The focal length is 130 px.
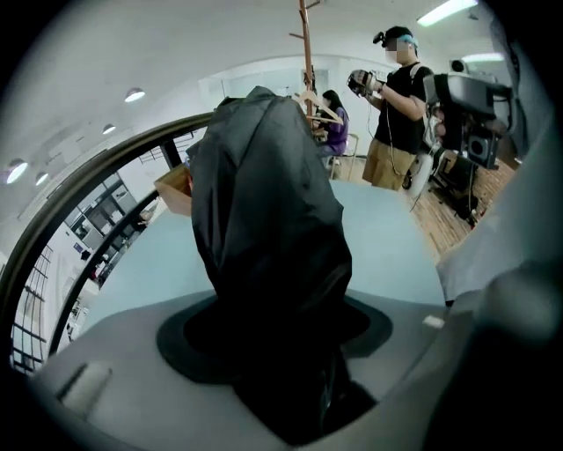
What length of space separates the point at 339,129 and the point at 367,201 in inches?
58.99

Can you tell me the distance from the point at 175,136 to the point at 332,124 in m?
1.608

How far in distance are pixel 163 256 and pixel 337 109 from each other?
1.944 meters

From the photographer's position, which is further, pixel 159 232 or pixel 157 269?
pixel 159 232

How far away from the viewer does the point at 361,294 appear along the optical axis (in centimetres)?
19.5

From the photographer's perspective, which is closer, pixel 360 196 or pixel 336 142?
pixel 360 196

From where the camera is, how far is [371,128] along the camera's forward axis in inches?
85.78

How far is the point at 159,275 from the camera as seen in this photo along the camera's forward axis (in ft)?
0.753

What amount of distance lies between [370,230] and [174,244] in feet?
1.642

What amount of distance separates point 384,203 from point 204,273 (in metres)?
0.528

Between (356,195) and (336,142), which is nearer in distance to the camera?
(356,195)

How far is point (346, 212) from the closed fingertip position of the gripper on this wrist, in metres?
0.299

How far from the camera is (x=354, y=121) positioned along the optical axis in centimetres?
224.5

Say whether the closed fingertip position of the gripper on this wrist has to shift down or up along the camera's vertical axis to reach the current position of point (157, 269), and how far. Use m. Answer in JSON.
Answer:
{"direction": "down", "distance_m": 0.057}

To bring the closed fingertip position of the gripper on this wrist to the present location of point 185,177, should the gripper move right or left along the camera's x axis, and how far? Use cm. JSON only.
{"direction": "left", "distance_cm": 31.0}

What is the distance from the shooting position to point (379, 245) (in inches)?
10.20

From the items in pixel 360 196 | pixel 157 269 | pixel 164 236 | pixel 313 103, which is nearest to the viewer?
pixel 157 269

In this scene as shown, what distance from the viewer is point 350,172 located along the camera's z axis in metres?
2.083

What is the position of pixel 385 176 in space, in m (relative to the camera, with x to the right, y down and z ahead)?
(0.630, -0.268, 0.628)

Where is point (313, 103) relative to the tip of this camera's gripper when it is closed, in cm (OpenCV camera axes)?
(19.9, -74.4, 49.3)

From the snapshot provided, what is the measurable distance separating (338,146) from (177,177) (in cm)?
181.0

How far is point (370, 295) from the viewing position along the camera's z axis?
0.628 ft

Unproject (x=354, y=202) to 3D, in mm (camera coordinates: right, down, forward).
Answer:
(229, -61, 366)

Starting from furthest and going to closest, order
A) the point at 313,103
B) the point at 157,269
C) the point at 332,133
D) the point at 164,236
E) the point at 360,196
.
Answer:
1. the point at 332,133
2. the point at 313,103
3. the point at 360,196
4. the point at 164,236
5. the point at 157,269

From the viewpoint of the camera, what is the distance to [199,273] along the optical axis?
0.781 ft

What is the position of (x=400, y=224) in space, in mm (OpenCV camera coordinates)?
(344, 5, 294)

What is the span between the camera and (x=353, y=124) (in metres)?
2.301
